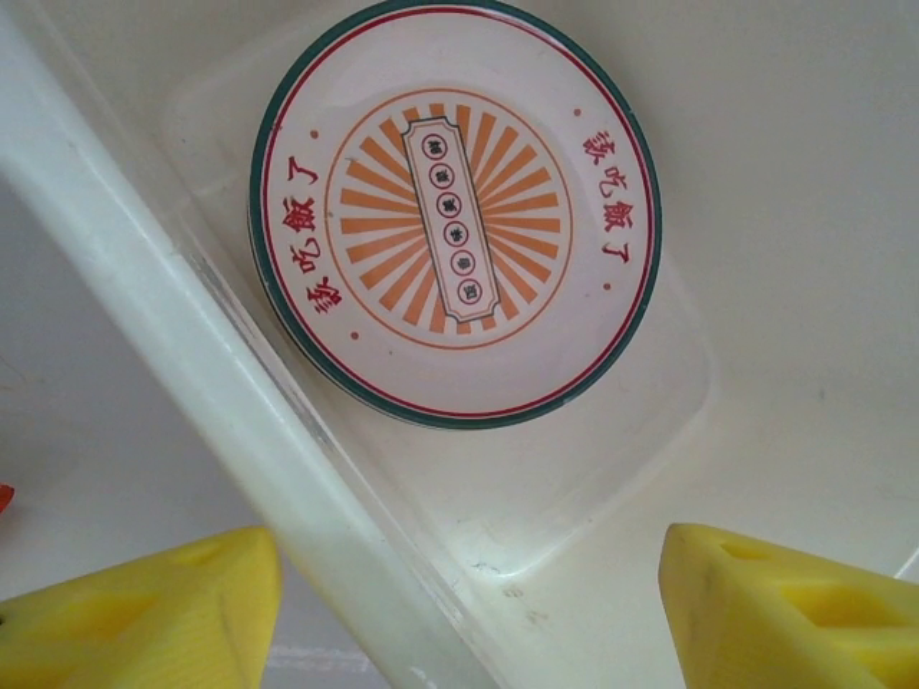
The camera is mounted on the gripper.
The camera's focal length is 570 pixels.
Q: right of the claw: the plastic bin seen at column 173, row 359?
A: No.
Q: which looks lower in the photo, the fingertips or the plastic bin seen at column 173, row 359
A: The fingertips.
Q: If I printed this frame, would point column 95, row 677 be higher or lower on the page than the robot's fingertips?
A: Lower.
